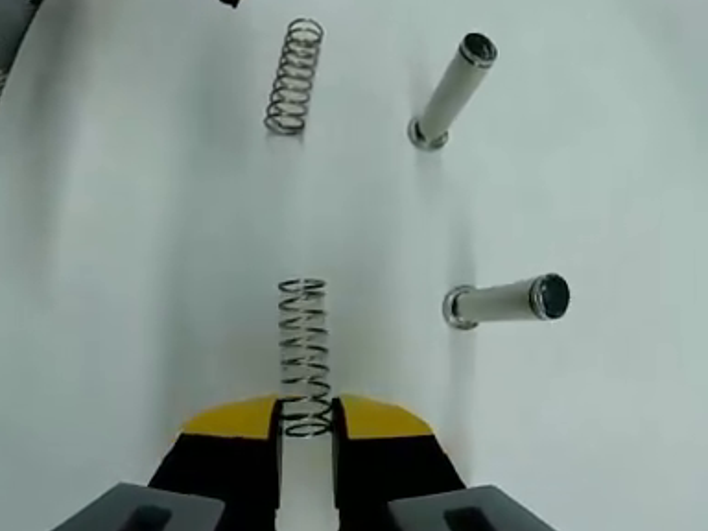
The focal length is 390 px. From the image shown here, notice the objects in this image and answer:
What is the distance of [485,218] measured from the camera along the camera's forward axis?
15.5 centimetres

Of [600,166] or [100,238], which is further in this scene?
[600,166]

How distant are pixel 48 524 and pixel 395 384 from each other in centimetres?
16.8

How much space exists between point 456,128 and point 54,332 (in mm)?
191

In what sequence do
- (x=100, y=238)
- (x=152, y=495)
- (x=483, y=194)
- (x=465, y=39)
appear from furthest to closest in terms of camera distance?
(x=483, y=194)
(x=100, y=238)
(x=465, y=39)
(x=152, y=495)

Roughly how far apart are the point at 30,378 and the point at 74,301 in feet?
0.140

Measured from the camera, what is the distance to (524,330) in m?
0.150

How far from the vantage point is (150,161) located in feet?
0.455

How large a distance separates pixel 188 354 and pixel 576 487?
0.184 m

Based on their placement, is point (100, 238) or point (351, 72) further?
point (351, 72)

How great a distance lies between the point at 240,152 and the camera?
145 mm

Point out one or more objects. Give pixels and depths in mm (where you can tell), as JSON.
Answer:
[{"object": "spring", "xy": [305, 329], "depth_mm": 138}, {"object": "table", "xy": [648, 17]}]

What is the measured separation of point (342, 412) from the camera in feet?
0.345

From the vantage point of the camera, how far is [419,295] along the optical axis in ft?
0.478

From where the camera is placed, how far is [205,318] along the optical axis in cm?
13.3

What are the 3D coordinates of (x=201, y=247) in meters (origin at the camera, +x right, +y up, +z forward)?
(-0.056, 0.006, 0.137)

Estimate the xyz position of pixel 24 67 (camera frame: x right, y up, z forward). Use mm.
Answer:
(-176, 107, 136)

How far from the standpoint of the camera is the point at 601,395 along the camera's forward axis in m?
0.151
